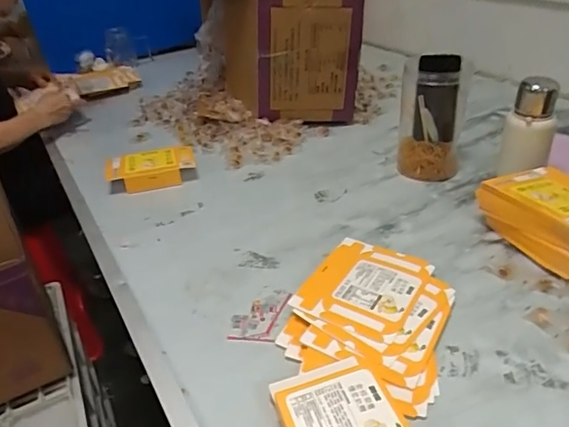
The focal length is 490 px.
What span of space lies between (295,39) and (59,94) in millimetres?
596

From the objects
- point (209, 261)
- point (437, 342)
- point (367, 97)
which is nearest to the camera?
point (437, 342)

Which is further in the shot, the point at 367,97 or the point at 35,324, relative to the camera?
the point at 367,97

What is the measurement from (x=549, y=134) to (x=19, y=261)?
85.8 centimetres

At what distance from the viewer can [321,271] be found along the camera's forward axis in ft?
2.19

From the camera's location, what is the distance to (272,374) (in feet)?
1.82

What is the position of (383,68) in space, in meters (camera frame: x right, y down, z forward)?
(0.308, -0.454, 1.524)

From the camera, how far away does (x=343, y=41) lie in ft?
3.29

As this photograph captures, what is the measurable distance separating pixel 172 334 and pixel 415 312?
30.4 cm

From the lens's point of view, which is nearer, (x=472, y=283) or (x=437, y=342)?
(x=437, y=342)

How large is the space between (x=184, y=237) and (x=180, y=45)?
3.820 ft

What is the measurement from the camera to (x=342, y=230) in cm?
78.8

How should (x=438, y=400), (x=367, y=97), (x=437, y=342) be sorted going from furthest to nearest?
1. (x=367, y=97)
2. (x=437, y=342)
3. (x=438, y=400)

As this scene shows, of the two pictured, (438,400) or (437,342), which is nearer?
(438,400)

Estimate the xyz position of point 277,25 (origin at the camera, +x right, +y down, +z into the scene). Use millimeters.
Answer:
(-14, -374, 972)

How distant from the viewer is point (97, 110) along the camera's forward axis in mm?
1293

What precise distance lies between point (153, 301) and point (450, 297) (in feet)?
1.29

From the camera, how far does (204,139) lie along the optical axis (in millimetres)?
1115

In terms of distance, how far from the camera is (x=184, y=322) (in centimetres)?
63.5

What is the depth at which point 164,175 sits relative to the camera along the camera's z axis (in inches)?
36.85

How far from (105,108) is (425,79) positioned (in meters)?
0.89

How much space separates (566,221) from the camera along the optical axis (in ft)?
2.05

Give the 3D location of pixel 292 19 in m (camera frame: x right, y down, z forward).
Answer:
(0.017, -0.385, 0.971)
